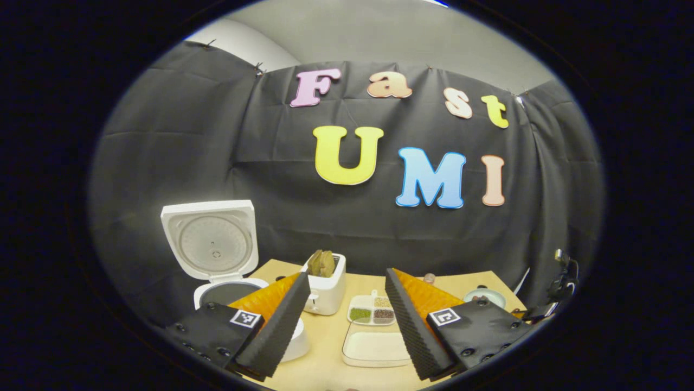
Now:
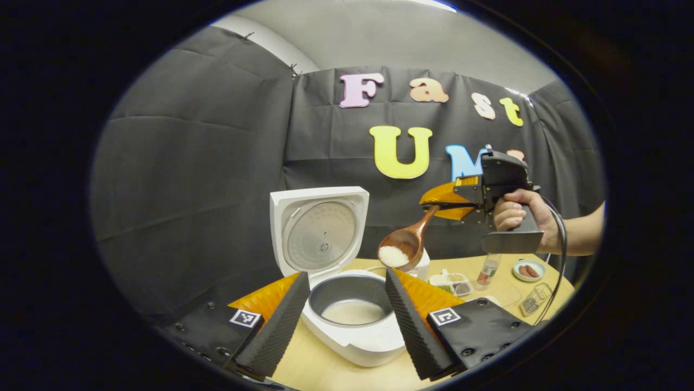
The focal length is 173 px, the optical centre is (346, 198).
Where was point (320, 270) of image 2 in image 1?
[219, 274]
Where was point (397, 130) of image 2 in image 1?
[342, 130]
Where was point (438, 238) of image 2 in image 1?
[384, 252]
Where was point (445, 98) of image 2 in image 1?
[408, 92]
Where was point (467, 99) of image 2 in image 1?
[437, 95]
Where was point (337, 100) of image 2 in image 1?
[289, 99]
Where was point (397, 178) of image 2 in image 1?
[338, 184]
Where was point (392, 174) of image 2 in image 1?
[333, 179]
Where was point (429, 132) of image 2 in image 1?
[380, 133]
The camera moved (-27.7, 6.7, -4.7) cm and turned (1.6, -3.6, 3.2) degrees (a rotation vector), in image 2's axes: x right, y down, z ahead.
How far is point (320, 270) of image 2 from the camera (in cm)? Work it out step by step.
In image 1: (219, 274)
Lens distortion: too large to triangulate
Depth ~ 43.9 cm
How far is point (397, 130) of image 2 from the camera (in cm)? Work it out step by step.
In image 1: (342, 130)
Lens distortion: too large to triangulate
Depth ~ 90.2 cm
